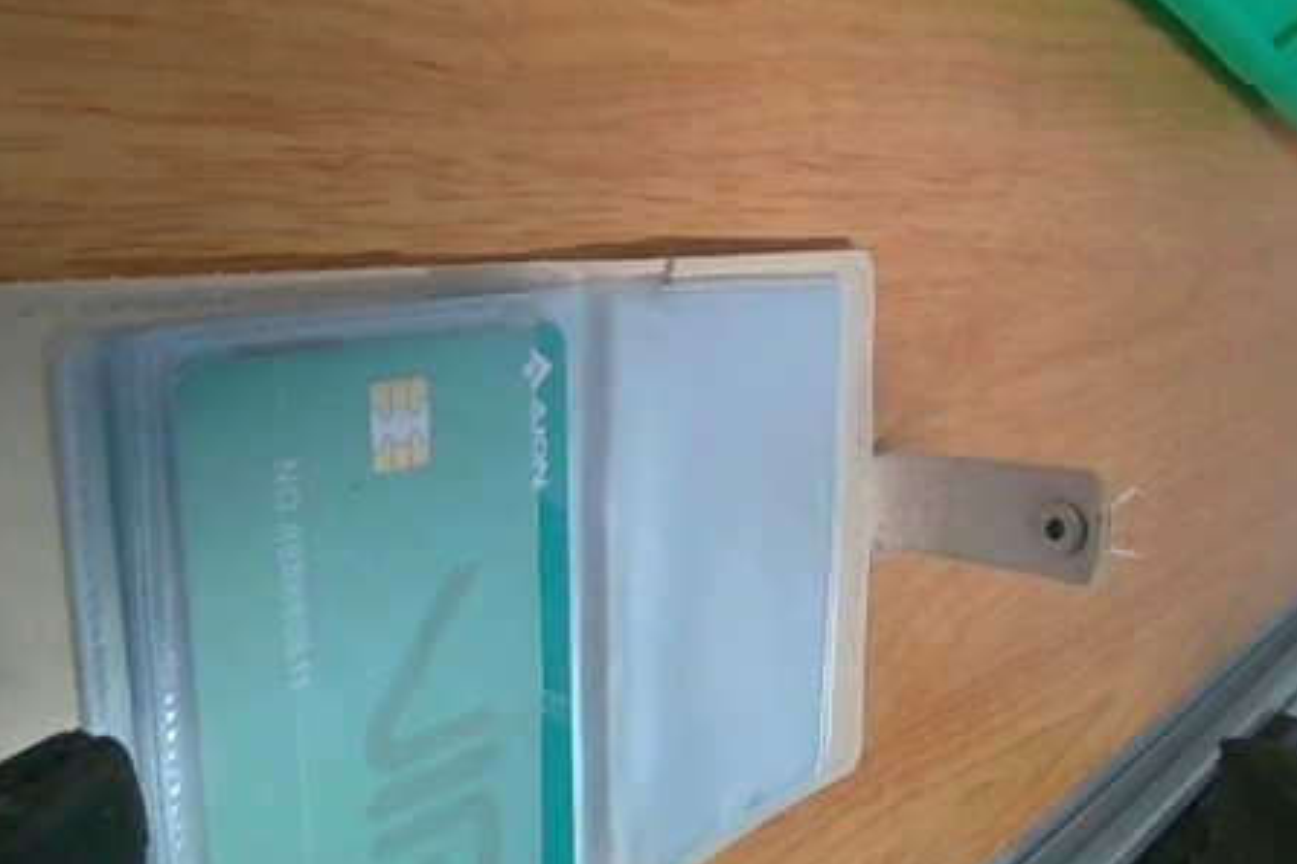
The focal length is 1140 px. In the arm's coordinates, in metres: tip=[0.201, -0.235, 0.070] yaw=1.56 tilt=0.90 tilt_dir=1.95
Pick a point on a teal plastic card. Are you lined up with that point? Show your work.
Teal plastic card: pixel (373, 510)
Going straight down, the gripper lands at: (307, 643)
Error right in the picture ≈ 0.009 m
Error up in the picture ≈ 0.014 m
Picture right, in the arm's axes = (cos(yaw), sin(yaw)) = (cos(1.56), sin(1.56)) = (0.011, 1.000)
Picture up, in the arm's axes = (-sin(yaw), cos(yaw)) = (-1.000, 0.011)
Move = error right · picture right + error up · picture up = 0.009 · (0.011, 1.000) + 0.014 · (-1.000, 0.011) = (-0.014, 0.009) m
Target = tip + move = (0.201, -0.235) + (-0.014, 0.009) = (0.187, -0.226) m
Distance to move = √((-0.014)² + 0.009²) = 0.017 m
Lined up (within 0.02 m)? 0.017 < 0.02, so yes
